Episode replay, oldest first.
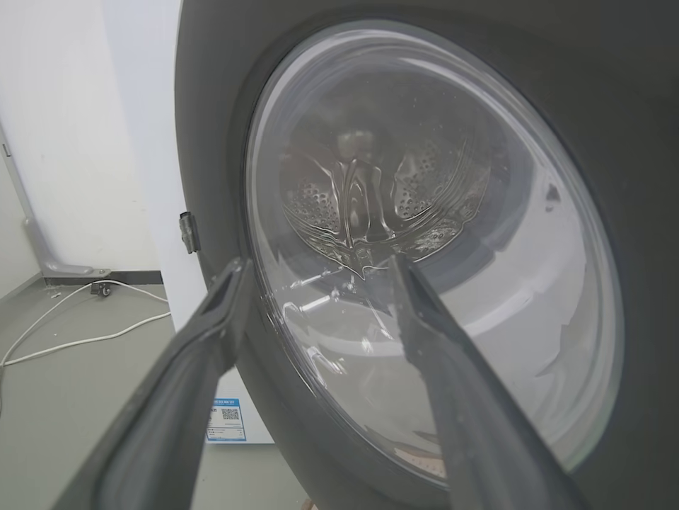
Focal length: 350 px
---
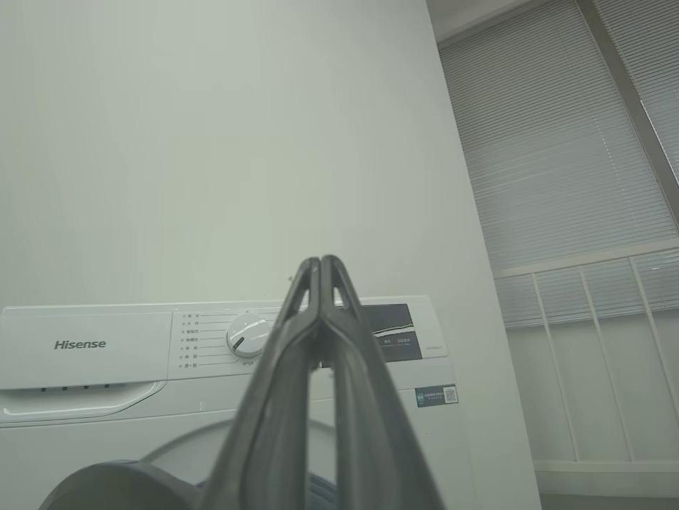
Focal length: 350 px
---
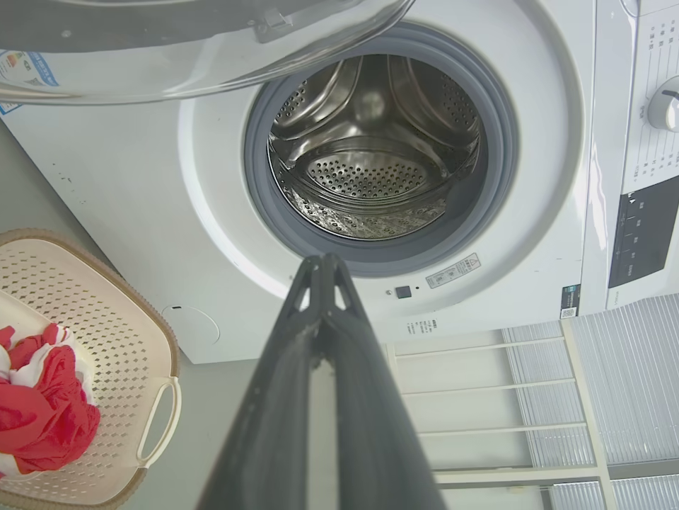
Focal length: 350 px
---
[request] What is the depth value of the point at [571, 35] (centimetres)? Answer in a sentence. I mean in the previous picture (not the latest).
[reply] Along the camera's viewing axis, the point at [571, 35] is 197.8 centimetres out.
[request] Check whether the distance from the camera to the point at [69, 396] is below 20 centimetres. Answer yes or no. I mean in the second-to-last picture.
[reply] no
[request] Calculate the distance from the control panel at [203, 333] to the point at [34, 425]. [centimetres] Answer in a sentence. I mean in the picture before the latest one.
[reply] In the real scene, the control panel at [203, 333] and the point at [34, 425] are separated by 20.2 centimetres, point to point.
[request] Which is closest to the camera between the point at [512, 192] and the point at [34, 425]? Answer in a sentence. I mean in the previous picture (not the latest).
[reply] The nearer to the camera, of the point at [512, 192] and the point at [34, 425], is the point at [34, 425].
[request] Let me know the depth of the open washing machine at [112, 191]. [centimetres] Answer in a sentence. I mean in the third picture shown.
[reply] Seen from the camera, the open washing machine at [112, 191] lies at a depth of 48.3 centimetres.
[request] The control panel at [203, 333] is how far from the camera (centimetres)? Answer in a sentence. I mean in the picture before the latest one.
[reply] From where the picture was taken, the control panel at [203, 333] is about 45.7 centimetres away.
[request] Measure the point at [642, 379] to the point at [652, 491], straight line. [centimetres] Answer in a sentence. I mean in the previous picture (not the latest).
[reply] The straight-line distance between the point at [642, 379] and the point at [652, 491] is 47.6 centimetres.
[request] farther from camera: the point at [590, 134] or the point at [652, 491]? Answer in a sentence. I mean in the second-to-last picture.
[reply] Comparing the point at [590, 134] with the point at [652, 491], the object at greater depth is the point at [590, 134].
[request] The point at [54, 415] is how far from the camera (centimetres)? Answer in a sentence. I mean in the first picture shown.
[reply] The point at [54, 415] has a depth from the camera of 70.0 centimetres.
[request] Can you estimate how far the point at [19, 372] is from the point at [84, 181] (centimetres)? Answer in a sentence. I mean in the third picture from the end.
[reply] Going straight from the point at [84, 181] to the point at [19, 372] covers 53.1 centimetres.
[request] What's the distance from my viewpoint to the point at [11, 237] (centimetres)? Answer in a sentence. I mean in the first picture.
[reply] The picture puts the point at [11, 237] at a depth of 96.8 centimetres.
